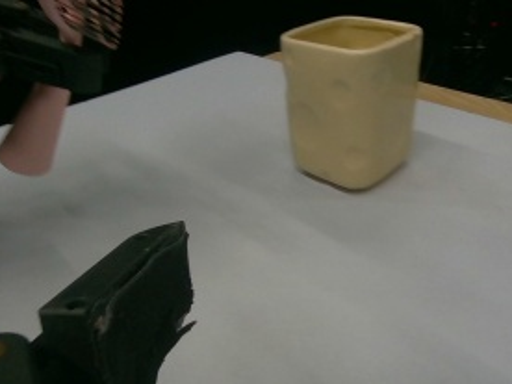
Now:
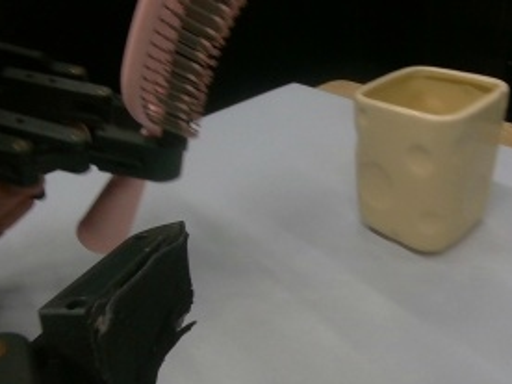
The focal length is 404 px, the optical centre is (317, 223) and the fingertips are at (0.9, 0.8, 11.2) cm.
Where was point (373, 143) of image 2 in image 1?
[299, 83]
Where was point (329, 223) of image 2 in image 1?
[264, 168]
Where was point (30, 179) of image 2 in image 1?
out of view
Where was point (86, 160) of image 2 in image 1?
[0, 59]
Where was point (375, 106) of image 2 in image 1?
[299, 45]
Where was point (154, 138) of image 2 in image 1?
[73, 46]
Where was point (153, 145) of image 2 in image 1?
[71, 51]
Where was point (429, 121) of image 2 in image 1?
[346, 55]
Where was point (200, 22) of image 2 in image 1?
out of view
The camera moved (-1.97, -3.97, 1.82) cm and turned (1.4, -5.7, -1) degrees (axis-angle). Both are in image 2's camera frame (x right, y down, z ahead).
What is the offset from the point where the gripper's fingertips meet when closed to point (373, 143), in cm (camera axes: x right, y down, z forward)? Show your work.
Match in image 1: (299, 83)
Lens distortion: small
With the camera's turn undone = (299, 83) rotated by (-1.4, 5.7, 1) degrees = (342, 94)
Disparity in y = 94 − 143 = -49 px
Pixels from centre = 94 − 223 = -129 px
Depth = (focal length × move down − pixels from centre × move ahead) ÷ disparity = (404 × (-3.97) − (-129) × 1.82) ÷ (-49) = (-1603.88 − (-234.78)) ÷ (-49) = -1369.1 ÷ (-49) = 27.9 cm
Right of the camera = (x − centre x) × depth ÷ focal length = (373 − 317) × 27.9 ÷ 404 = 3.9 cm
Down from the camera = (y − centre y) × depth ÷ focal length = (143 − 223) × 27.9 ÷ 404 = -5.5 cm
From the fingertips = (right, down, depth) − fingertips = (3.9, -5.5, 27.9) − (0.9, 0.8, 11.2) = (3.0, -6.3, 16.7) cm
Would the fingertips close on that exact spot? no
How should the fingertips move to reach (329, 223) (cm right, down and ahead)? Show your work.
Match in image 1: (264, 168)
Lens distortion: small
With the camera's turn undone = (264, 168) rotated by (-1.4, 5.7, 1) degrees = (305, 178)
Disparity in y = 178 − 223 = -45 px
Pixels from centre = 178 − 223 = -45 px
Depth = (focal length × move down − pixels from centre × move ahead) ÷ disparity = (404 × (-3.97) − (-45) × 1.82) ÷ (-45) = (-1603.88 − (-81.9)) ÷ (-45) = -1521.98 ÷ (-45) = 33.8 cm
Right of the camera = (x − centre x) × depth ÷ focal length = (329 − 317) × 33.8 ÷ 404 = 1.0 cm
Down from the camera = (y − centre y) × depth ÷ focal length = (223 − 223) × 33.8 ÷ 404 = 0.0 cm
From the fingertips = (right, down, depth) − fingertips = (1.0, 0.0, 33.8) − (0.9, 0.8, 11.2) = (0.1, -0.8, 22.6) cm
Would the fingertips close on that exact spot? no
